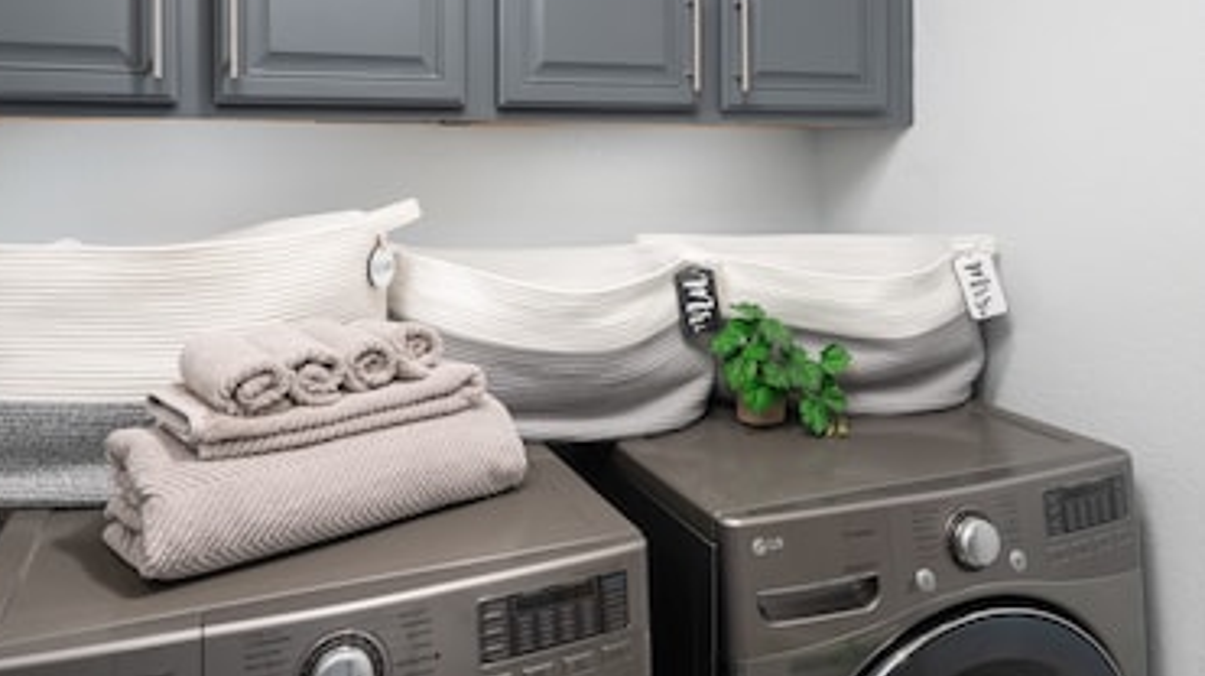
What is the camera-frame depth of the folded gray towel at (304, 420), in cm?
108.0
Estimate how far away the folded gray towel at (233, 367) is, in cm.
105.4
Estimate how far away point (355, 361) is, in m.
1.159
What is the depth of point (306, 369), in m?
1.098
